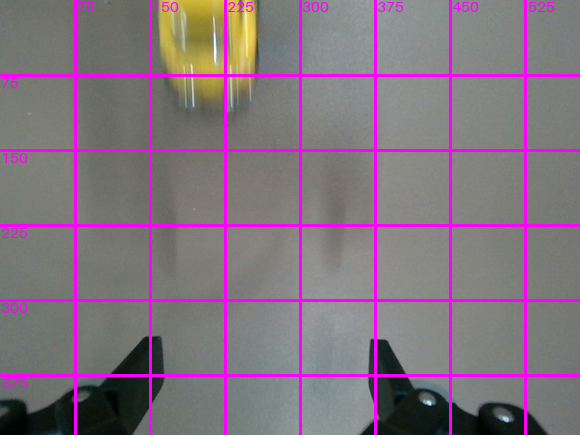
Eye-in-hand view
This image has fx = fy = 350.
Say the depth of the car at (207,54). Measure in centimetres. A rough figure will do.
Around 17 cm.
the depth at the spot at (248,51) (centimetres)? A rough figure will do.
Around 18 cm.
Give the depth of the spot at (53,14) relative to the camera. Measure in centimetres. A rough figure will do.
Around 17 cm.
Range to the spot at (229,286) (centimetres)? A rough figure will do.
Around 20 cm.
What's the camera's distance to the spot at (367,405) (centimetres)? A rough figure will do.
Around 21 cm.
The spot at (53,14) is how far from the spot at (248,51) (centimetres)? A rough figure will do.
Around 10 cm.
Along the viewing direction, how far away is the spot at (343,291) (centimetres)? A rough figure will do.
Around 20 cm.
